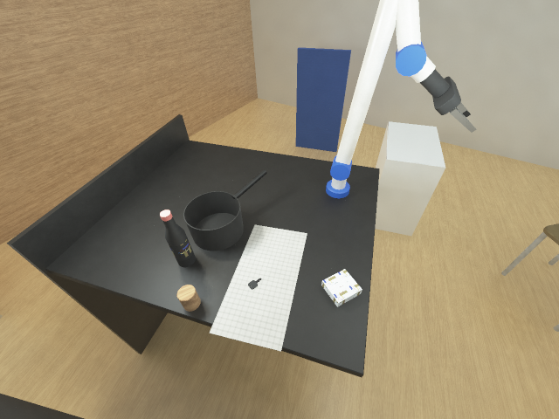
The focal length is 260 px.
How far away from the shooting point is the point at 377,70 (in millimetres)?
781

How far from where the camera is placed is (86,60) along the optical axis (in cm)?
214.4

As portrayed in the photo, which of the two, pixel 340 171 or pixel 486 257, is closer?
pixel 340 171

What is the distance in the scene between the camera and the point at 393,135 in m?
1.896

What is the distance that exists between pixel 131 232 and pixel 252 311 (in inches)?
23.23

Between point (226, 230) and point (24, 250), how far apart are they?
2.094 ft

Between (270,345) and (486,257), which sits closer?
(270,345)

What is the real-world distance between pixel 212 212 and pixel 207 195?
0.088 metres

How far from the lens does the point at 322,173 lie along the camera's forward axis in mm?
1260

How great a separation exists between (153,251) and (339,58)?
7.423 ft

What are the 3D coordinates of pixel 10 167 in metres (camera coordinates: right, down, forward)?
(-2.047, -0.323, 1.998)

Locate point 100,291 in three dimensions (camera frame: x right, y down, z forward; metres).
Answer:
(-0.781, 0.361, 1.147)

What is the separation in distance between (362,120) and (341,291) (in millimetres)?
574

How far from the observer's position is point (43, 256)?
2.926 feet

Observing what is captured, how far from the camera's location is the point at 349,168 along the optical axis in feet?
3.377

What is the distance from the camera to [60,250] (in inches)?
37.18

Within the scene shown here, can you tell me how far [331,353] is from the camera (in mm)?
689

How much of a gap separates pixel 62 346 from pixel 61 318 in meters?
0.203

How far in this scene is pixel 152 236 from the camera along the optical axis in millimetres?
998

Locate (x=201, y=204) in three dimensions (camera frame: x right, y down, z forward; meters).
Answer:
(-0.302, -0.019, 1.013)

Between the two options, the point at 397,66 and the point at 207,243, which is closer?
the point at 397,66

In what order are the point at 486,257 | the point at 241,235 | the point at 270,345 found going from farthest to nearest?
the point at 486,257 → the point at 241,235 → the point at 270,345

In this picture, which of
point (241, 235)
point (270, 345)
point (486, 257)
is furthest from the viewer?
point (486, 257)
